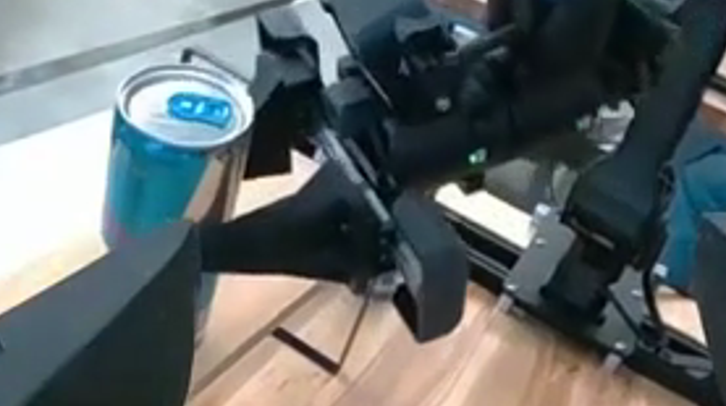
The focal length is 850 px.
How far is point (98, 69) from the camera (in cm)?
276.8
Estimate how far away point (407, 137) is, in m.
0.36
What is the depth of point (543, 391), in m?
0.71
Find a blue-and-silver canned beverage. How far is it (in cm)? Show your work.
Position in the image: (184, 103)
Edges: (112, 151), (242, 165)
Span in pixels = sqrt((242 - 112)^2 + (165 - 151)^2) = 131 px
Real span ≈ 5.3 cm
Distance from the camera = focal length * real span / span in pixels = 850 * 5.3 / 131 = 34.4 cm
